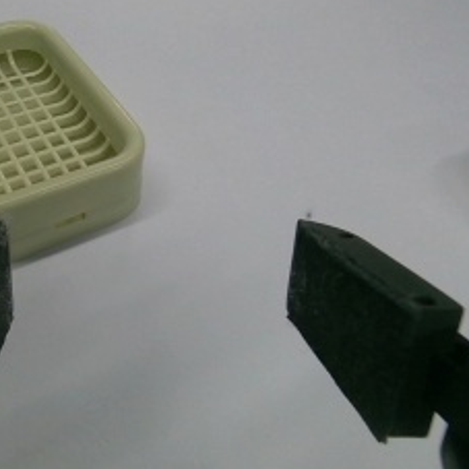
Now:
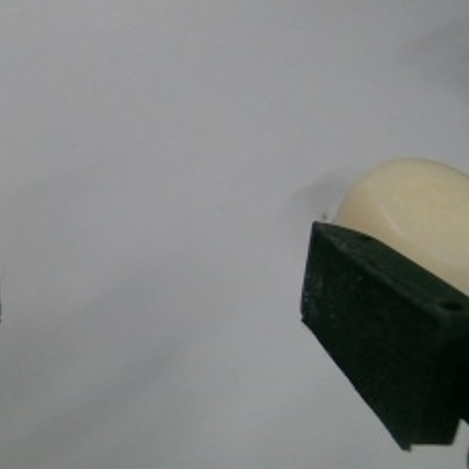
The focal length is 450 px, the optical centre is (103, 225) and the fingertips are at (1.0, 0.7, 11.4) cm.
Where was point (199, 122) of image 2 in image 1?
[345, 90]
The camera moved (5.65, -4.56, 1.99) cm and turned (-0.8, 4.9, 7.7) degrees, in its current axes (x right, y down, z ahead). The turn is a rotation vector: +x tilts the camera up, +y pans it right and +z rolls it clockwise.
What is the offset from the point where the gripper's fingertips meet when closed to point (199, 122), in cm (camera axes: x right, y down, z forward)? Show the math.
Same point in image 1: (345, 90)
Lens distortion: small
Without the rotation = (345, 90) rotated by (0.8, -4.9, -7.7) degrees = (279, 61)
Disparity in x = 279 - 199 = 80 px
Pixels from centre = 279 - 103 = 176 px
Depth = (focal length × move right - pixels from centre × move ahead) / disparity = (450 × 5.65 - 176 × 1.99) / 80 = (2542.5 - 350.24) / 80 = 2192.26 / 80 = 27.4 cm
Right of the camera = (x - centre x) × depth / focal length = (199 - 103) × 27.4 / 450 = 5.8 cm
Down from the camera = (y - centre y) × depth / focal length = (122 - 225) × 27.4 / 450 = -6.3 cm
From the fingertips = (right, down, depth) - fingertips = (5.8, -6.3, 27.4) - (1.0, 0.7, 11.4) = (4.8, -7.0, 16.0) cm
Is that point where the fingertips would close? no
